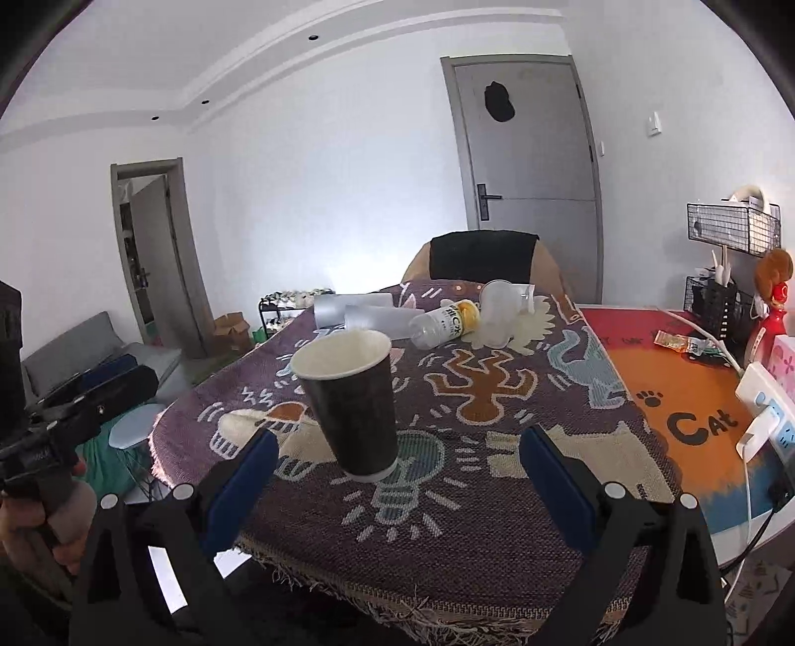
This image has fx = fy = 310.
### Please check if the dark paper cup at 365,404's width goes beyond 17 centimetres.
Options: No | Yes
No

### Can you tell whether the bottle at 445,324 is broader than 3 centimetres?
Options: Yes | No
Yes

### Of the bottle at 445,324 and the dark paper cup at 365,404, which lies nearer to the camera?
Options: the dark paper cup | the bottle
the dark paper cup

